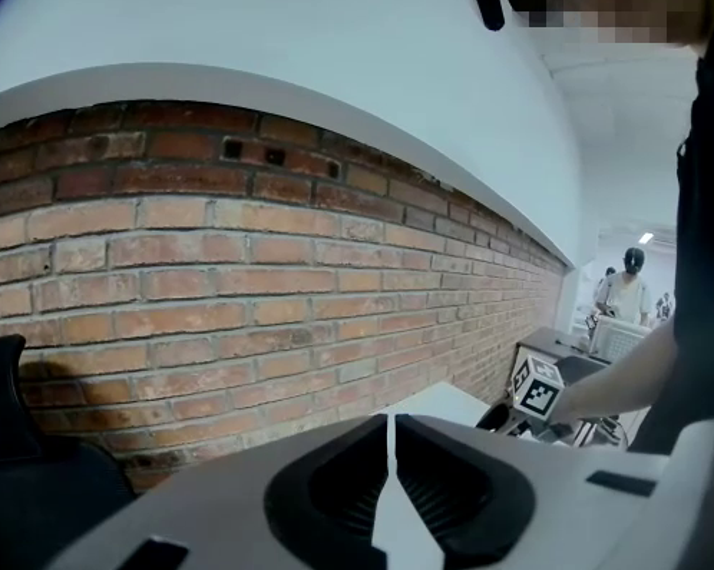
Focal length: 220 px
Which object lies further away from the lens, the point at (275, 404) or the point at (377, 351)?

point at (377, 351)

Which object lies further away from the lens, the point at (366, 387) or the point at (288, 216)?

point at (366, 387)

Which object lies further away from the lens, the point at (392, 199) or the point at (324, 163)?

point at (392, 199)

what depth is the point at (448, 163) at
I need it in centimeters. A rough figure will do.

44

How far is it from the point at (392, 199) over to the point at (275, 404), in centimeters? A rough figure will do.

56

